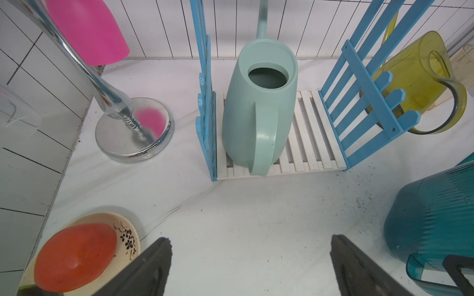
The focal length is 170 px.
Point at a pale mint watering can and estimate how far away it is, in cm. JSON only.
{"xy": [259, 107], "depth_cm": 20.2}
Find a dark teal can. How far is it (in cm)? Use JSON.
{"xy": [428, 228], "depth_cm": 24.8}
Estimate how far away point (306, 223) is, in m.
0.31
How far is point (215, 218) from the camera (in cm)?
29.7
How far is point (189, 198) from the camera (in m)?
0.31
